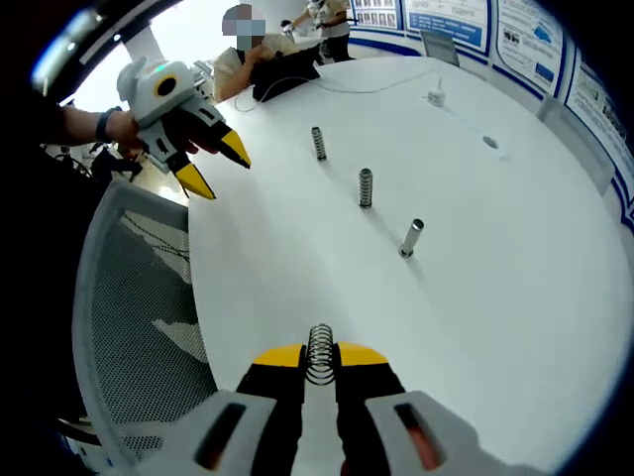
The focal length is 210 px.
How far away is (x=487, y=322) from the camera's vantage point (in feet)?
0.534

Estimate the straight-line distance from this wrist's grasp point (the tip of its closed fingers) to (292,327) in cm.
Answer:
8.5

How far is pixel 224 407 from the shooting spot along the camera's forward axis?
0.045m

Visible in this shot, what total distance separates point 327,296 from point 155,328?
237 mm

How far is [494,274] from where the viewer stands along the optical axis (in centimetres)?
18.4

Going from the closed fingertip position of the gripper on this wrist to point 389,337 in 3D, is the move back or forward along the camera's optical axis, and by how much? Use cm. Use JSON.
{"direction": "forward", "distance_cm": 5.6}

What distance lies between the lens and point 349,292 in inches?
8.24

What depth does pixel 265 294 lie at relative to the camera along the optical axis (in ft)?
0.731

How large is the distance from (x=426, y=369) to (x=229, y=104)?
2.716ft

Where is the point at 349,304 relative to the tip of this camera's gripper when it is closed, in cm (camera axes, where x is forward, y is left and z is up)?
(7.8, -2.4, 0.3)

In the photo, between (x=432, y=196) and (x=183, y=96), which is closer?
(x=183, y=96)

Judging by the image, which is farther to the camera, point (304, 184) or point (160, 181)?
point (160, 181)

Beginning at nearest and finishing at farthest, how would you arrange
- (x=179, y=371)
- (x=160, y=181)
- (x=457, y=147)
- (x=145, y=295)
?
(x=179, y=371) → (x=145, y=295) → (x=457, y=147) → (x=160, y=181)

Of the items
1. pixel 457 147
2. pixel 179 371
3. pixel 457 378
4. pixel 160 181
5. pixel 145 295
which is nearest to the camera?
pixel 457 378

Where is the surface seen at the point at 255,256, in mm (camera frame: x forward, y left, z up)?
(247, 80, -12)

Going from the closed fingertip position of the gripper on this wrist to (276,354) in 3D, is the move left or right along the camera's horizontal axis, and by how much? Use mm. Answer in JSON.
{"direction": "left", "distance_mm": 25}

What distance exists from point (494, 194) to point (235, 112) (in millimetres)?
658

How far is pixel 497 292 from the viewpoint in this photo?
17.4cm

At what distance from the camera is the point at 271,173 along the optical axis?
0.312m

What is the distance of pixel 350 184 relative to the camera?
0.274 meters

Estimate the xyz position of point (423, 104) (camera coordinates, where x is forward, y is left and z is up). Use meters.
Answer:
(0.361, -0.239, 0.330)

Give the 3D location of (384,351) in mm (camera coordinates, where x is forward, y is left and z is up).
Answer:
(176, -61, -101)

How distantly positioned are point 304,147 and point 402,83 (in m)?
0.408

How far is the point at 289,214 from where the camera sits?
26.7 cm

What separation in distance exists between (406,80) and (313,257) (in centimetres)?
61.1

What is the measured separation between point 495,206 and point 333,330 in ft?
0.924

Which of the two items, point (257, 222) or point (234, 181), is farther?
point (234, 181)
